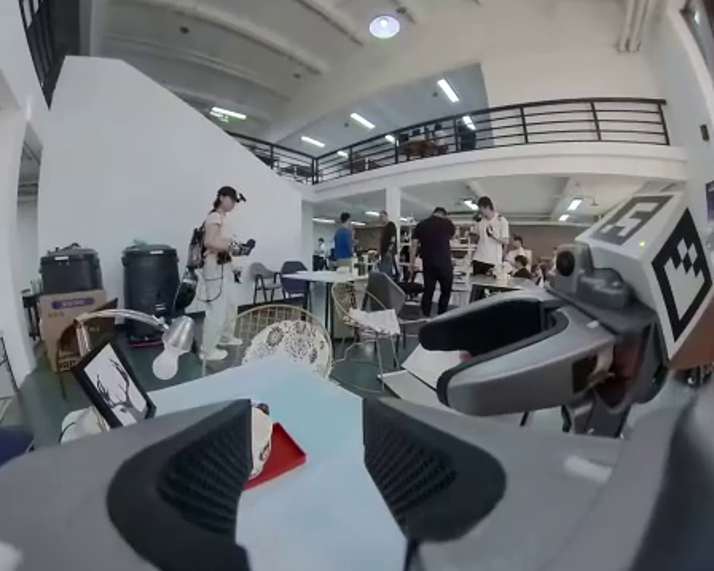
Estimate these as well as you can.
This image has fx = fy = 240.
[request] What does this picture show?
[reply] A wrist or gripper camera looks past dark gripper fingers at a pale blue table with a lamp and a framed picture, in a large white room where several people are standing.
[request] How far is the tray at [287, 450] from me, looking through this camera? Use m.
[reply] 0.37 m.
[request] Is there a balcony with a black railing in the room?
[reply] Yes, there is a balcony with a black railing.
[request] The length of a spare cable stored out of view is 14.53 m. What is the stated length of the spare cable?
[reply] 14.53 m
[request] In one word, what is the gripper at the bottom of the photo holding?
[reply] Nothing
